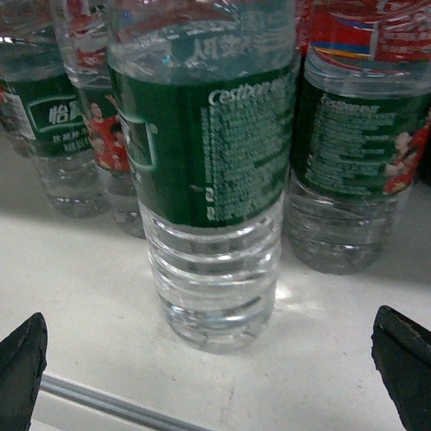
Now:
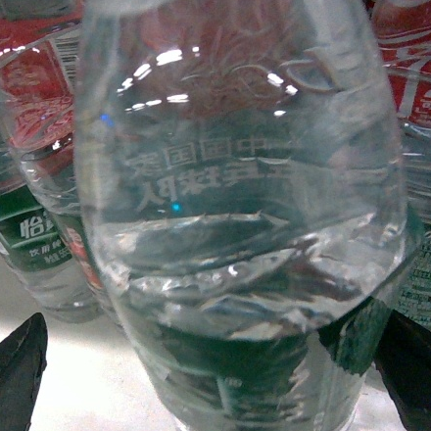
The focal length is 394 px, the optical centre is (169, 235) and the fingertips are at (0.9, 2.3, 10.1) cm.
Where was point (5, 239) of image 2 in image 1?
[35, 122]
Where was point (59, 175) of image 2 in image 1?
[96, 57]
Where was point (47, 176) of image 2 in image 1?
[85, 55]
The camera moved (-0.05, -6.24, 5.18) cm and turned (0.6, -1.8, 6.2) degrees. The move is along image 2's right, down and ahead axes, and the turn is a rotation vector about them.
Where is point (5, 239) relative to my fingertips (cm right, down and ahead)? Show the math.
Same point in image 1: (35, 122)
Lens distortion: small
Corrected for the turn = (35, 122) rotated by (-0.6, 1.8, -6.2) degrees = (38, 142)
Disparity in y = 142 - 239 = -97 px
Pixels from centre = 142 - 235 = -93 px
Depth = (focal length × move down - pixels from centre × move ahead) / disparity = (394 × (-6.24) - (-93) × 5.18) / (-97) = (-2458.56 - (-481.74)) / (-97) = -1976.82 / (-97) = 20.4 cm
Right of the camera = (x - centre x) × depth / focal length = (5 - 169) × 20.4 / 394 = -8.5 cm
Down from the camera = (y - centre y) × depth / focal length = (239 - 235) × 20.4 / 394 = 0.2 cm
Offset = (right, down, depth) - fingertips = (-8.5, 0.2, 20.4) - (0.9, 2.3, 10.1) = (-9.4, -2.1, 10.3) cm
Would closing now pinch that exact spot? no
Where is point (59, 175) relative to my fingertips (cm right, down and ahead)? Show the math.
Same point in image 1: (96, 57)
Lens distortion: small
Corrected for the turn = (96, 57) rotated by (-0.6, 1.8, -6.2) degrees = (91, 71)
Disparity in y = 71 - 175 = -104 px
Pixels from centre = 71 - 235 = -164 px
Depth = (focal length × move down - pixels from centre × move ahead) / disparity = (394 × (-6.24) - (-164) × 5.18) / (-104) = (-2458.56 - (-849.52)) / (-104) = -1609.04 / (-104) = 15.5 cm
Right of the camera = (x - centre x) × depth / focal length = (59 - 169) × 15.5 / 394 = -4.3 cm
Down from the camera = (y - centre y) × depth / focal length = (175 - 235) × 15.5 / 394 = -2.4 cm
Offset = (right, down, depth) - fingertips = (-4.3, -2.4, 15.5) - (0.9, 2.3, 10.1) = (-5.2, -4.7, 5.4) cm
Would closing now pinch that exact spot? no
